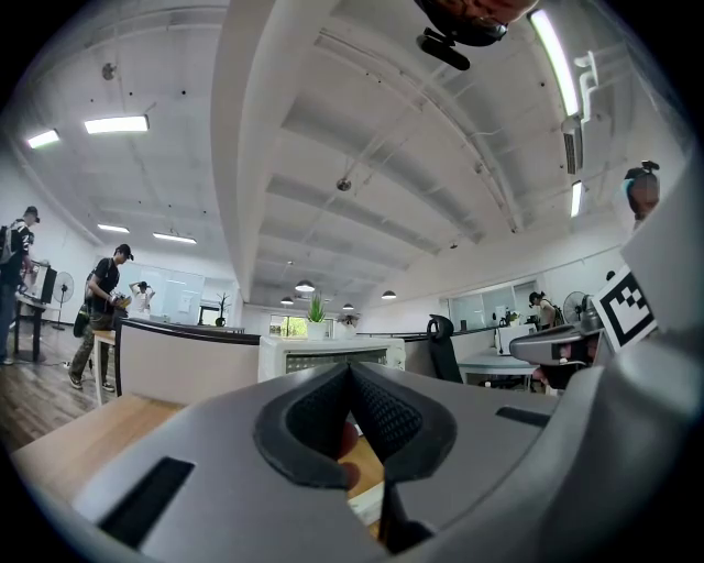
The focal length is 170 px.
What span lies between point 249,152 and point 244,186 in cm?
40.4

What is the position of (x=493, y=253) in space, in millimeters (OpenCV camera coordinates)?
(4198, -836, 3840)

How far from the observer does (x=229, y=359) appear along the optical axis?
0.461 m

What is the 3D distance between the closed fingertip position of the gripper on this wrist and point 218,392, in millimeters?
617

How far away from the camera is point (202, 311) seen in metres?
3.744

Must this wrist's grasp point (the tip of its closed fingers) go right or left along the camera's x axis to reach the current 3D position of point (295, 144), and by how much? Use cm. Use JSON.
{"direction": "left", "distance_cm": 79.7}

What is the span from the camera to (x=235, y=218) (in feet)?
4.978

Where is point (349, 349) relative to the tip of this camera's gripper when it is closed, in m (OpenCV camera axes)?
(-0.003, 0.116, 0.294)

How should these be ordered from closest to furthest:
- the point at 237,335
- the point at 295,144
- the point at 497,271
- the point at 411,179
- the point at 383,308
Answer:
1. the point at 237,335
2. the point at 295,144
3. the point at 411,179
4. the point at 497,271
5. the point at 383,308

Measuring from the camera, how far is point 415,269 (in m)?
5.960

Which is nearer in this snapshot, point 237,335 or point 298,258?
point 237,335

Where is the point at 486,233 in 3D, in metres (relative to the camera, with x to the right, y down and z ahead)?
(4.137, -1.452, 3.978)

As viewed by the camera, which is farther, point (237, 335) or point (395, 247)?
point (395, 247)

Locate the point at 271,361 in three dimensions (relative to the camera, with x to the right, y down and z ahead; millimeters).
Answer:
(-158, 164, 310)

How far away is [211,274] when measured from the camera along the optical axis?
12.822 feet

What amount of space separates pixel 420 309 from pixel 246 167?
6.054 m

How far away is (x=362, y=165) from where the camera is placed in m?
2.359

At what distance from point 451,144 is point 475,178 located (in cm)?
111.9

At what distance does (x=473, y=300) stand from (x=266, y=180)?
6630 mm

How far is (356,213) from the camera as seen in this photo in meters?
3.721

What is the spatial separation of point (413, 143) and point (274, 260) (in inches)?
185.75

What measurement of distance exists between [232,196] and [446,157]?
3.039 m

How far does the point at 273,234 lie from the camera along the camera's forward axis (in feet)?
13.015

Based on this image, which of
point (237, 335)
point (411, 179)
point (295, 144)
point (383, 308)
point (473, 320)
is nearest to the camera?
point (237, 335)

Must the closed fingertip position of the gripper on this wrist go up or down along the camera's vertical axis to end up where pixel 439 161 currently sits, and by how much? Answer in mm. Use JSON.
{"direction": "up", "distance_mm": 2072}

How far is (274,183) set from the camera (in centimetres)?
282.1

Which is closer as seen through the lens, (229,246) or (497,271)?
(229,246)
